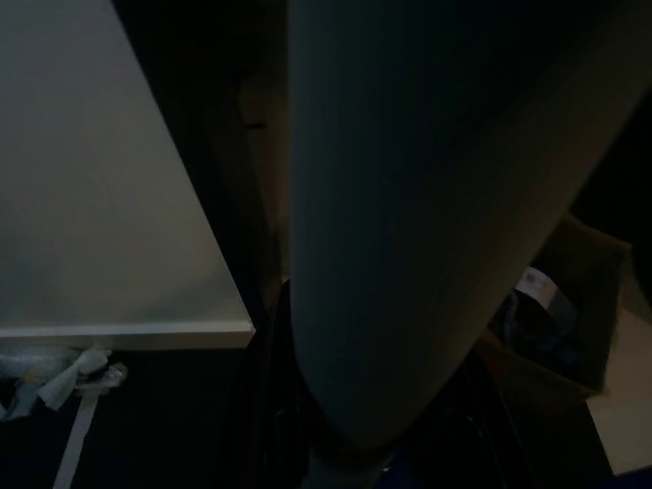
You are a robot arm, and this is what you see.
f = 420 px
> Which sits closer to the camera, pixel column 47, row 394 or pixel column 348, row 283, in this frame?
pixel column 348, row 283
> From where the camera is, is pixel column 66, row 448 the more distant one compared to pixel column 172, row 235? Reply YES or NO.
YES
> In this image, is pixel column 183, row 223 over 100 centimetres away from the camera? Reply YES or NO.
NO
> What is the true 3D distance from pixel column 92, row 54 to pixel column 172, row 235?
22.8 centimetres
